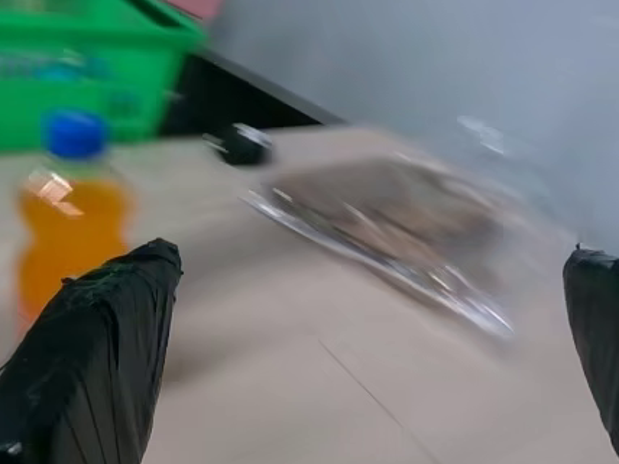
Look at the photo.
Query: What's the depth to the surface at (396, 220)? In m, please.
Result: Approximately 0.477 m.
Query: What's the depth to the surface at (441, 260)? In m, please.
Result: Approximately 0.444 m.
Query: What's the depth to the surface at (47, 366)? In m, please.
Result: Approximately 0.061 m.
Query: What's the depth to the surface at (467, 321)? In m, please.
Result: Approximately 0.437 m.
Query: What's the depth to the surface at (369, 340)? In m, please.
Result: Approximately 0.397 m.
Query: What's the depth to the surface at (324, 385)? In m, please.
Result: Approximately 0.351 m.
